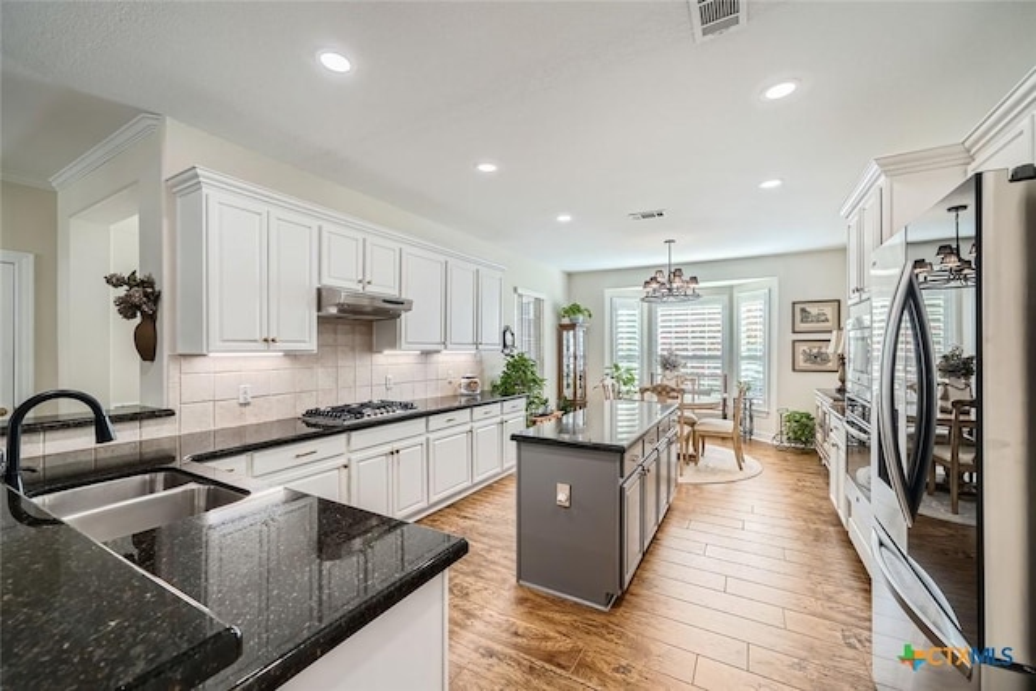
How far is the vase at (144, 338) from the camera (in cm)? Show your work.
Opposite edges: (145, 314), (145, 362)
Real size ~ 28.8 cm
Apparent size = 362 - 314 = 48 px
Focal length ~ 440 px
Depth = focal length * real size / apparent size = 440 * 28.8 / 48 = 264.0 cm
